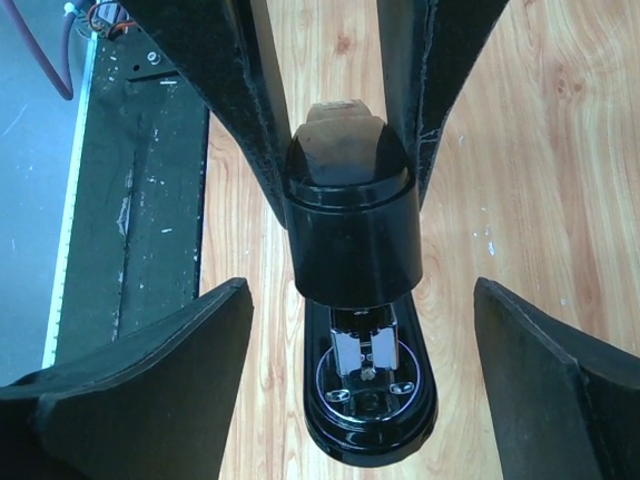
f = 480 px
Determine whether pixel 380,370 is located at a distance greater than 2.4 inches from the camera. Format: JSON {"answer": true}
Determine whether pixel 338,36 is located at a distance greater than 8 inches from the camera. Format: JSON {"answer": true}
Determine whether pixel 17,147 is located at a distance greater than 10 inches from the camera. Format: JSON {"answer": true}
